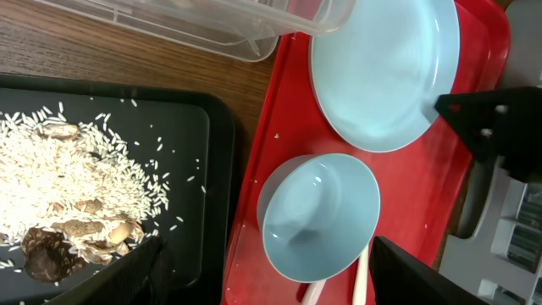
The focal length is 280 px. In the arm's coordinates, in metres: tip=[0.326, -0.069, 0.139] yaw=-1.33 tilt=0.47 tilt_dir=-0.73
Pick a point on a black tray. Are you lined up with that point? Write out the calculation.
Black tray: pixel (189, 117)
Spot straight below the gripper: (201, 160)
Offset right in the picture ≈ -0.008 m
Offset up in the picture ≈ 0.036 m
Picture right, in the arm's axes = (cos(yaw), sin(yaw)) = (cos(-1.33), sin(-1.33)) = (0.238, -0.971)
Picture up, in the arm's axes = (-sin(yaw), cos(yaw)) = (0.971, 0.238)
Move = offset right · picture right + offset up · picture up = -0.008 · (0.238, -0.971) + 0.036 · (0.971, 0.238) = (0.033, 0.016) m
Target = tip + move = (0.326, -0.069) + (0.033, 0.016) = (0.359, -0.053) m
Length of the move = √(0.033² + 0.016²) = 0.037 m
Lined up (within 0.02 m)? 0.037 ≥ 0.02, so no
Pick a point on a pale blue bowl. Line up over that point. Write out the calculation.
Pale blue bowl: pixel (318, 200)
Spot straight below the gripper: (201, 160)
Offset right in the picture ≈ 0.116 m
Offset up in the picture ≈ -0.050 m
Picture right, in the arm's axes = (cos(yaw), sin(yaw)) = (cos(-1.33), sin(-1.33)) = (0.238, -0.971)
Picture up, in the arm's axes = (-sin(yaw), cos(yaw)) = (0.971, 0.238)
Move = offset right · picture right + offset up · picture up = 0.116 · (0.238, -0.971) + (-0.050) · (0.971, 0.238) = (-0.021, -0.125) m
Target = tip + move = (0.326, -0.069) + (-0.021, -0.125) = (0.305, -0.194) m
Length of the move = √((-0.021)² + (-0.125)²) = 0.127 m
Lined up already (within 0.02 m)? 0.127 ≥ 0.02, so no
